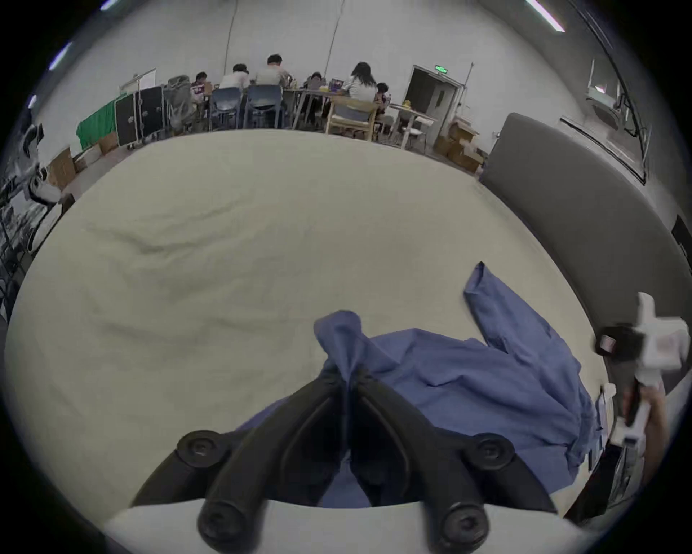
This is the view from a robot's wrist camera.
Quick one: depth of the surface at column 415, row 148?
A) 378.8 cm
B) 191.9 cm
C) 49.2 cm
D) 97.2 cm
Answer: A
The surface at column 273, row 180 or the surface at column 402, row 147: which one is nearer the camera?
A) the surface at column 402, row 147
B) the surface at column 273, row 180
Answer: B
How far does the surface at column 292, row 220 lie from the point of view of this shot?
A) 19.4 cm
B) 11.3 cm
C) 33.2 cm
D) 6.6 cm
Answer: C
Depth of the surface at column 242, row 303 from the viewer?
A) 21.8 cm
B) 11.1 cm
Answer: A
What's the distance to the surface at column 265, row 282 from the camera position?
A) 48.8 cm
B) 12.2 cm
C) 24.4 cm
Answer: C
